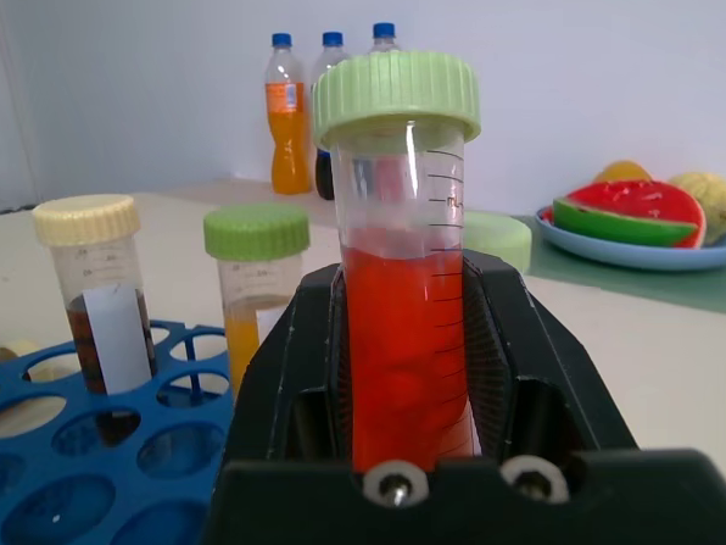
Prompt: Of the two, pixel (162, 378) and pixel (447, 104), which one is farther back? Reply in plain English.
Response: I think pixel (162, 378).

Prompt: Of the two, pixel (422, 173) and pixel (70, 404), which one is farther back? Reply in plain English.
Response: I think pixel (70, 404).

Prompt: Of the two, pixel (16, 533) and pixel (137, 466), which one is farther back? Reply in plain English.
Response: I think pixel (137, 466).

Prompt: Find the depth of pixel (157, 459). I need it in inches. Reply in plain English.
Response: The depth is 6.3 inches.

